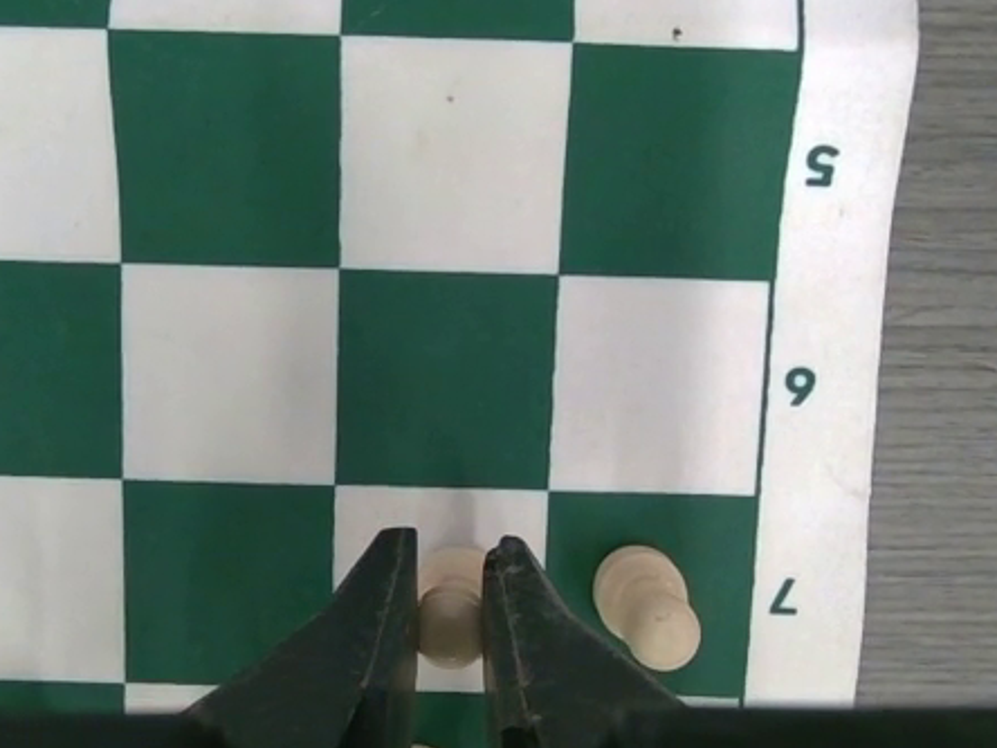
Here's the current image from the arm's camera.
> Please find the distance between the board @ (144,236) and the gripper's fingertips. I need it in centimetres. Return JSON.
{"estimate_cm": 7.4}
